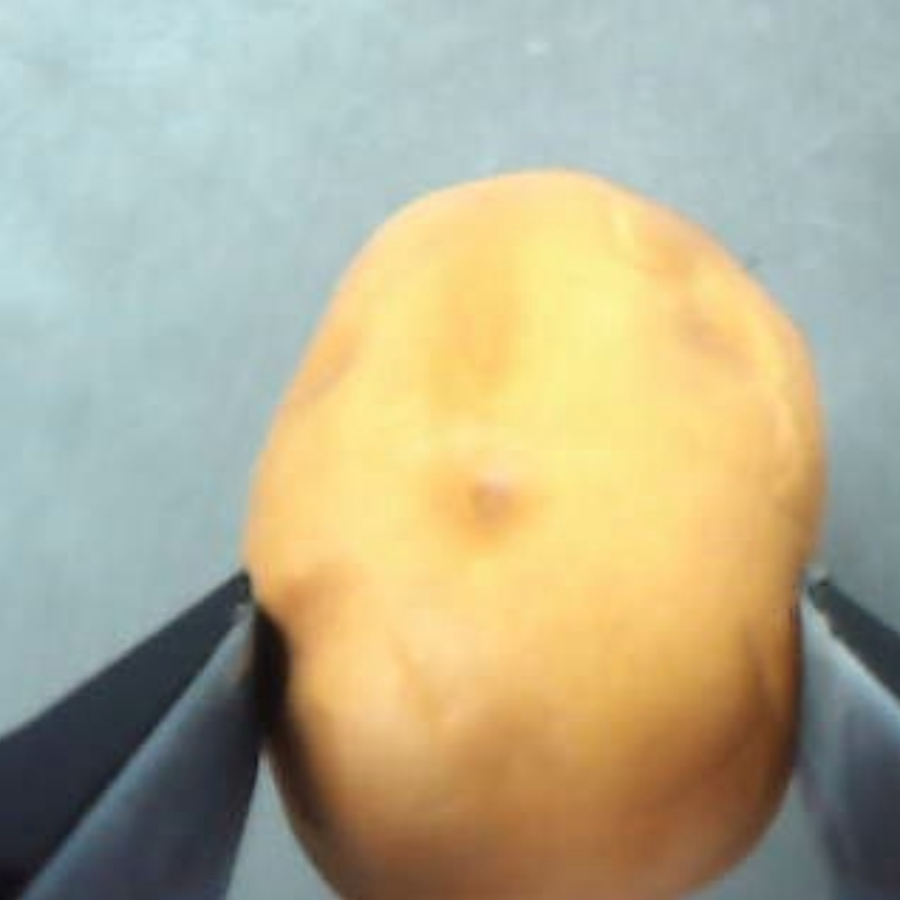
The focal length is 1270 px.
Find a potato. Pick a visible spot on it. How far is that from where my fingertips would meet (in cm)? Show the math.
Where the fingertips would meet: at (542, 601), depth ≈ 13.4 cm
Potato: at (536, 493), depth ≈ 10.9 cm
Forward = object depth - fingertip depth = 10.9 - 13.4 = -2.5 cm
Right of the fingertips ≈ 0.0 cm
Down from the fingertips ≈ -1.4 cm
Total distance = √(forward² + right² + down²) = √((-2.5)² + 0.0² + (-1.4)²) = 2.9 cm
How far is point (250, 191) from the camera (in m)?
0.366
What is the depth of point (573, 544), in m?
0.108
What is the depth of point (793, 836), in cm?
24.7
